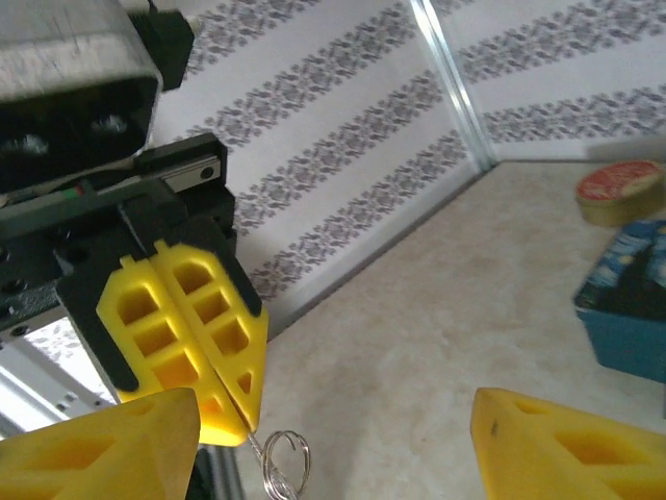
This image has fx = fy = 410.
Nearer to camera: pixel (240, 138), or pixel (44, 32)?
pixel (44, 32)
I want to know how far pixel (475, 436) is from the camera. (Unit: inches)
3.7
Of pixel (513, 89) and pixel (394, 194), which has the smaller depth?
pixel (513, 89)
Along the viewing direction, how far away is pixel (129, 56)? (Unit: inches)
3.4
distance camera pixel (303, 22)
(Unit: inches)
28.0
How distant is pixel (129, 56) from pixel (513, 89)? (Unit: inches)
31.0
